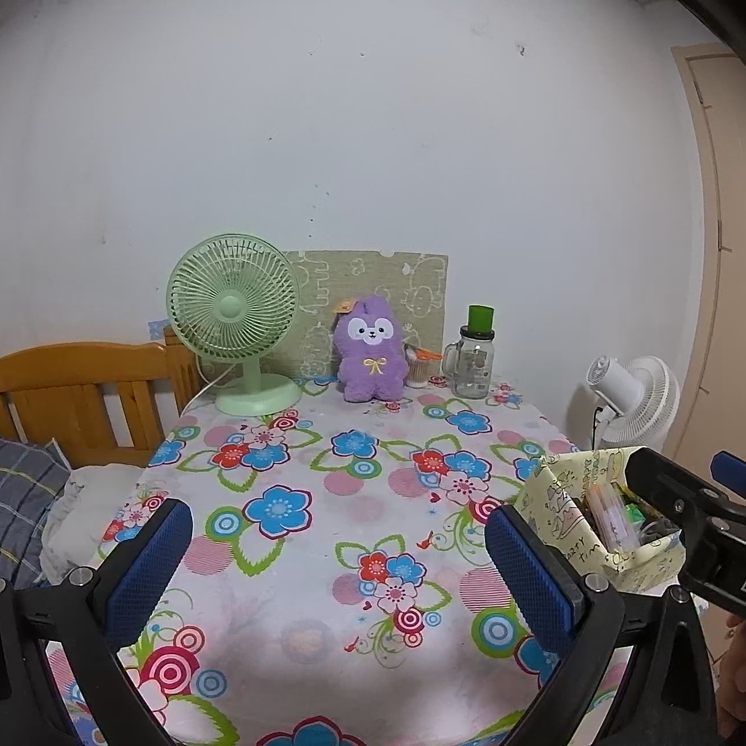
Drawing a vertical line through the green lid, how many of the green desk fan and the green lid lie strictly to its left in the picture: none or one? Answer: One.
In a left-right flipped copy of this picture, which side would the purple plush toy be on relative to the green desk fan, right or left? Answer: Left.
